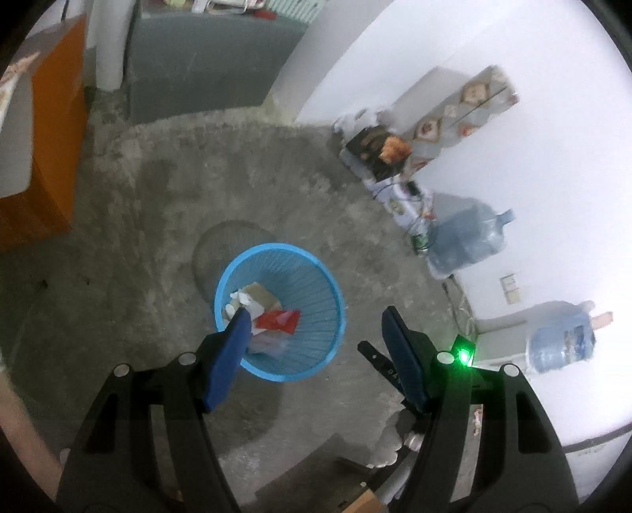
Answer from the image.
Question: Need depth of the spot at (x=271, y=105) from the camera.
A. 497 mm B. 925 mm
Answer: B.

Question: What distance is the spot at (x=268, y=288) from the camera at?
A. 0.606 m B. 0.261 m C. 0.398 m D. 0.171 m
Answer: A.

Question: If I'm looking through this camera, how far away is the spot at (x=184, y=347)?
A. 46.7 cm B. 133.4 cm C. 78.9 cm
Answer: A.

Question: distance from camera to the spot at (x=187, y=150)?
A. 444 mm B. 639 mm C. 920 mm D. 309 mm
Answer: B.

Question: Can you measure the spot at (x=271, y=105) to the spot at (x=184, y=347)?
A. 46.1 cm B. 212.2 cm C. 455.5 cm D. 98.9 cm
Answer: D.

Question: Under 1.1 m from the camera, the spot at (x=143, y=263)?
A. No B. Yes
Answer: B.

